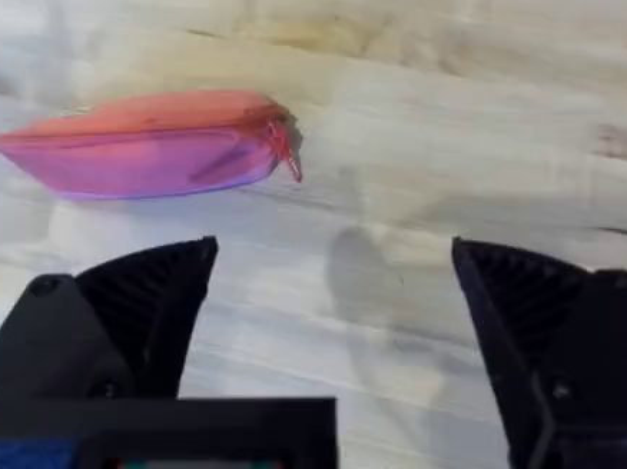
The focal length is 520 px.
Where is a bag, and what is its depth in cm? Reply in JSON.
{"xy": [145, 143], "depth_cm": 38.9}
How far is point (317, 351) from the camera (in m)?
0.457
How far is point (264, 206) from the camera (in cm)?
46.6
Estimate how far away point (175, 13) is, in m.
0.480
